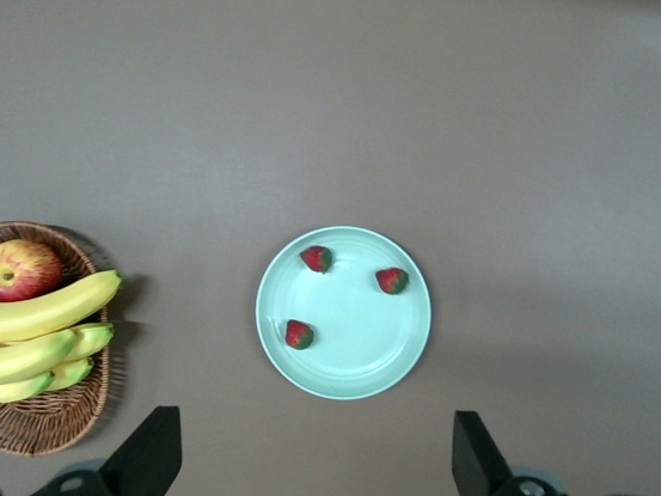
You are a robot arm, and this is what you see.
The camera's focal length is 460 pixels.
How far does the camera sit from the basket at (x=63, y=420)? Reply in plain English.
Answer: The camera sees the basket at (x=63, y=420) at a depth of 22.7 in.
Looking at this photo, what's the depth of pixel (x=303, y=141)? Reply in plain English.
Answer: Measured from the camera, pixel (x=303, y=141) is 21.7 in away.
Checking: how far is the plate at (x=354, y=360) from the basket at (x=63, y=420)? Reply in plain English.
Answer: The distance from the plate at (x=354, y=360) to the basket at (x=63, y=420) is 14.6 in.
Give the depth of pixel (x=49, y=283) relative to the camera. Reply in plain English.
Answer: The camera is separated from pixel (x=49, y=283) by 21.0 in.
What's the depth to the plate at (x=354, y=360)? Reply in plain English.
Answer: The plate at (x=354, y=360) is at a depth of 21.4 in.
Is pixel (x=170, y=464) more in the foreground than pixel (x=387, y=258)?
Answer: yes
